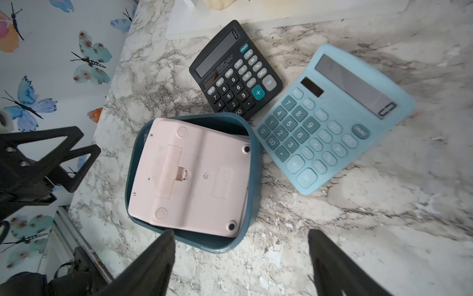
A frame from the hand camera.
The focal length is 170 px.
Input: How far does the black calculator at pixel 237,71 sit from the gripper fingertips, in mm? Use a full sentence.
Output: Measured from the fingertips, the black calculator at pixel 237,71 is 252 mm away.
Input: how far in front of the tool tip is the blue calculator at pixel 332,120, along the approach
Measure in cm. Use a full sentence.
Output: The forward offset of the blue calculator at pixel 332,120 from the gripper's fingertips along the gripper's pointing direction is 13.0 cm.
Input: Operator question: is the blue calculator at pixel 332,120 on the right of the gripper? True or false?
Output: True.
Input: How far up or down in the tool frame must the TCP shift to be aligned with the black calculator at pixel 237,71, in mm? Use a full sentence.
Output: The up/down move of the end effector in its own frame that lines it up with the black calculator at pixel 237,71 is 69 mm up.
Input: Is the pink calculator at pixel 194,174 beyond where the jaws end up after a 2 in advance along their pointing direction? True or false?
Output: True.
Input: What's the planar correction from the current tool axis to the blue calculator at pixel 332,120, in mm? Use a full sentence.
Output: To center the blue calculator at pixel 332,120 on the tool axis, the gripper moves 113 mm right and 25 mm up.
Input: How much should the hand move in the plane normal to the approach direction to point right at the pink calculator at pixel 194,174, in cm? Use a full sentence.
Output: To line the gripper up with the pink calculator at pixel 194,174 in its own frame, it should move 5.2 cm left and 2.5 cm down.
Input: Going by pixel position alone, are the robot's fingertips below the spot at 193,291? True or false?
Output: False.
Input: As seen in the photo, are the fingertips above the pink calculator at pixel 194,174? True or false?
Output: False.
